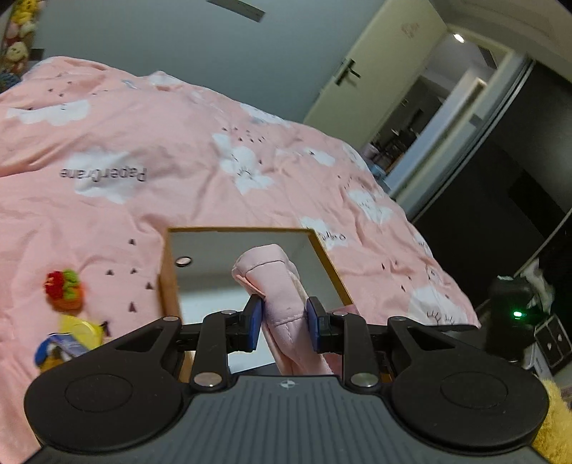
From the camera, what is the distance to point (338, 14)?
1.507 m

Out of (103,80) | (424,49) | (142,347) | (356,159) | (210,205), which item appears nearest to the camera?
(142,347)

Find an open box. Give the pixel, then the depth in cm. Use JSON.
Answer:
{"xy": [171, 281], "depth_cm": 26.0}

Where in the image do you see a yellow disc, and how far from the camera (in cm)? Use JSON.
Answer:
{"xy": [78, 328], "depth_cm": 22.0}

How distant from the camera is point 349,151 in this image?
1333 millimetres

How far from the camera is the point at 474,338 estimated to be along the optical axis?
0.616 feet

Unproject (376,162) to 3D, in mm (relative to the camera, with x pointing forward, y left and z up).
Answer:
(4608, -1651, 1405)

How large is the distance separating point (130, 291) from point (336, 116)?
2.322m

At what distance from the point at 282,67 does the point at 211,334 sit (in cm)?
216.5

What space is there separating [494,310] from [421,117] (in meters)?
5.149

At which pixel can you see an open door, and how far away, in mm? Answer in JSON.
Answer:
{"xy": [357, 78], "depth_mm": 1938}

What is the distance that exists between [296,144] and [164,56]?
126.8 cm

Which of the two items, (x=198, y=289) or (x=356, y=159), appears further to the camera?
(x=356, y=159)

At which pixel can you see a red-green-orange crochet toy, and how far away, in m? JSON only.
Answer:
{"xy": [64, 291], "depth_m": 0.220}

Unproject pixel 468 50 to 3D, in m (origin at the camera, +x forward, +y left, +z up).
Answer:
(2.255, -2.436, 2.511)

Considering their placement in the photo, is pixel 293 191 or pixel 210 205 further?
pixel 293 191

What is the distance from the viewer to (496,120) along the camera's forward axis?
1453mm

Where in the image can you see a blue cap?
(57, 351)

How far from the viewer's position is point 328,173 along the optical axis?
1.006 m

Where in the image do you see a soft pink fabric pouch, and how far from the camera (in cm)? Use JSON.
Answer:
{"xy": [275, 285], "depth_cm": 14.8}

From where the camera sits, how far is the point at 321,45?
1699mm

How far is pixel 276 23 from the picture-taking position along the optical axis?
148.4 centimetres

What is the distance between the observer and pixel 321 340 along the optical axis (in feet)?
0.340
